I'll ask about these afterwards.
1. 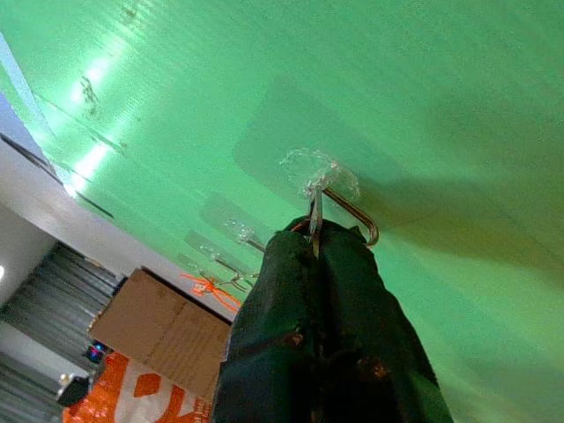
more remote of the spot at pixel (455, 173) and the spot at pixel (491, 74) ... the spot at pixel (455, 173)
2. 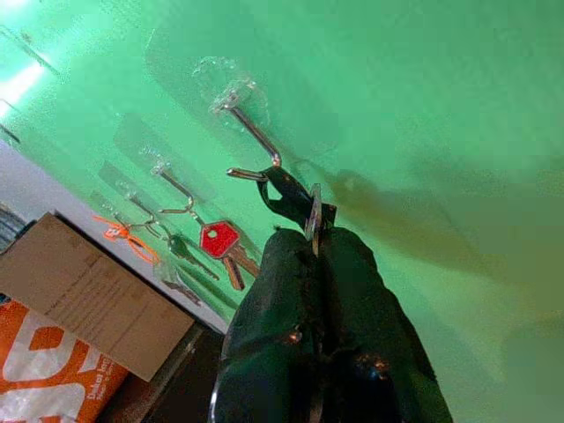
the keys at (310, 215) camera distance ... 10.5cm
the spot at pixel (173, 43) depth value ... 10.1cm
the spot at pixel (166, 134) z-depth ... 15.1cm
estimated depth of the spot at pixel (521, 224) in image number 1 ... 8.4cm
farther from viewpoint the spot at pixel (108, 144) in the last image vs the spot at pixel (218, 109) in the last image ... the spot at pixel (108, 144) in the last image
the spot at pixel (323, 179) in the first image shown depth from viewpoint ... 10.6cm
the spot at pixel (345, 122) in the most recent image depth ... 9.1cm
